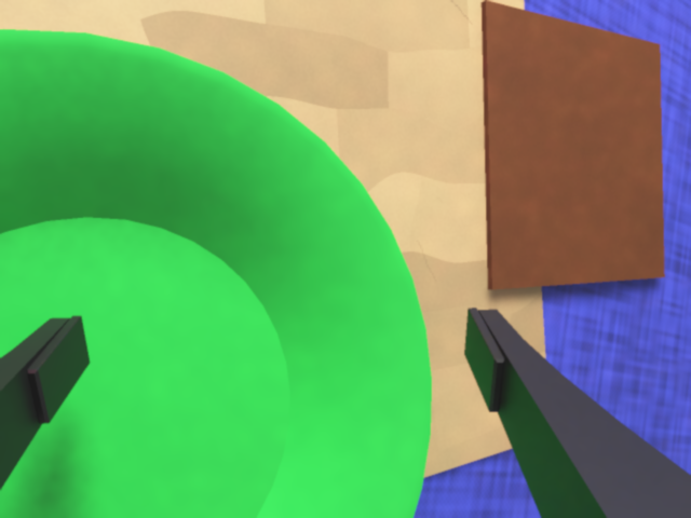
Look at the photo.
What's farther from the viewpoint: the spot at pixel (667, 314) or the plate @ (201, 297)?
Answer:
The spot at pixel (667, 314)
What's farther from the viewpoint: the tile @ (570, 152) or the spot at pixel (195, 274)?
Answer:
The tile @ (570, 152)
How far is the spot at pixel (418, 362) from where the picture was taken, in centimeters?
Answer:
Roughly 16.7 cm
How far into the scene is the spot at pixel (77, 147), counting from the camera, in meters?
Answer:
Roughly 0.130 m
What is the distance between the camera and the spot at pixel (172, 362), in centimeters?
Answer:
Roughly 14.7 cm
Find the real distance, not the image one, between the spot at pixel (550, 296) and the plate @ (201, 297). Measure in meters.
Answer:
Roughly 0.131 m
